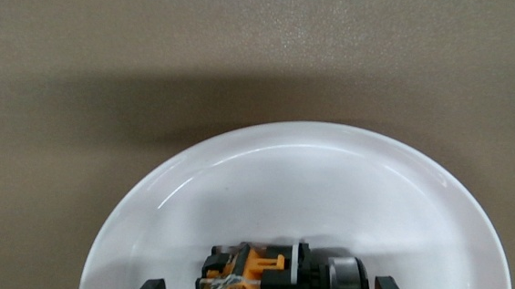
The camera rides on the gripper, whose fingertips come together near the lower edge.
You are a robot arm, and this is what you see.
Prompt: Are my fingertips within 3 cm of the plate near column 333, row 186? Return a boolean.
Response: False

